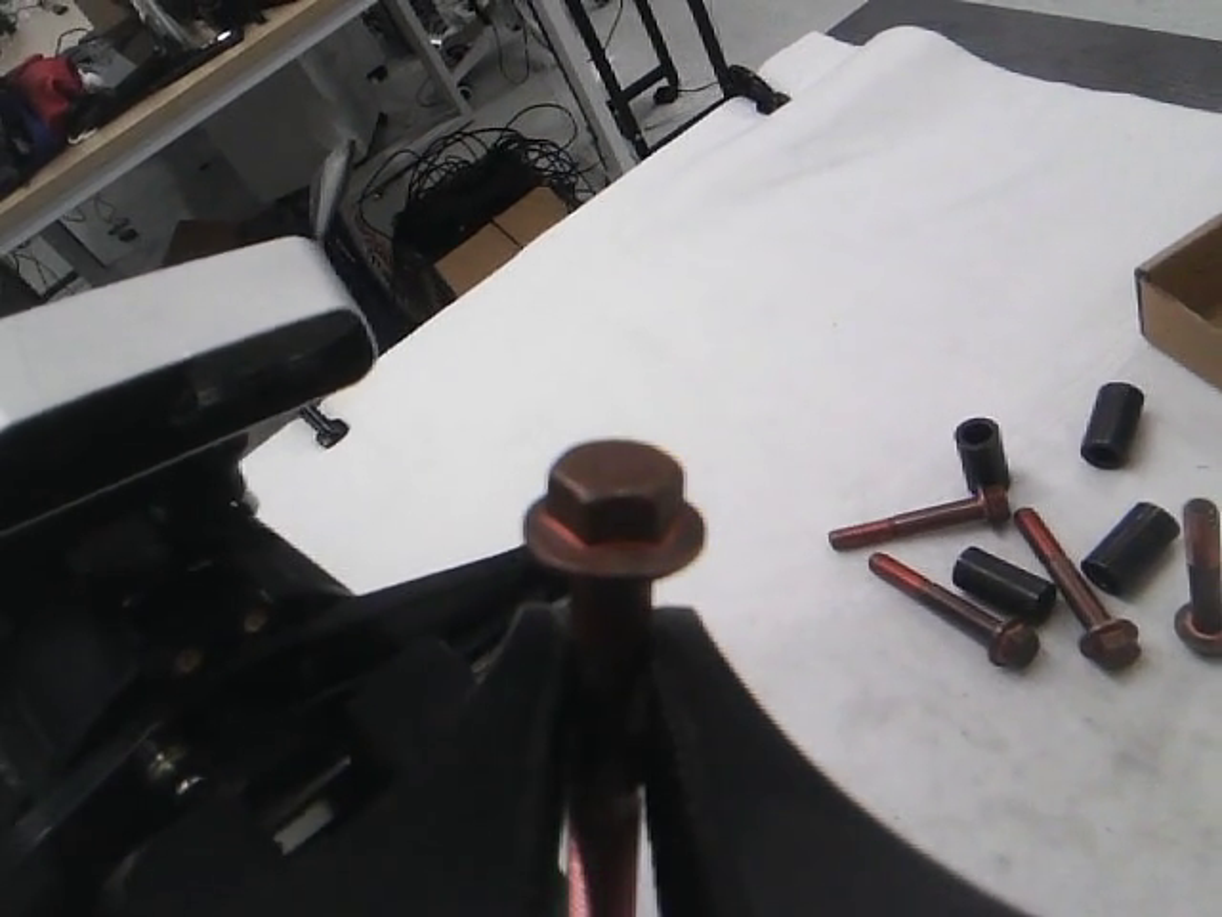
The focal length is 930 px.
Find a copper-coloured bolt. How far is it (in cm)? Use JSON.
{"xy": [1012, 640], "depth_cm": 34.1}
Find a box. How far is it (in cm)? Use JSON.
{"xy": [1180, 277], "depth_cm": 40.2}
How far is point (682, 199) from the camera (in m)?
0.661
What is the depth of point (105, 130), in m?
1.516
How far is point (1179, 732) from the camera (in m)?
0.312
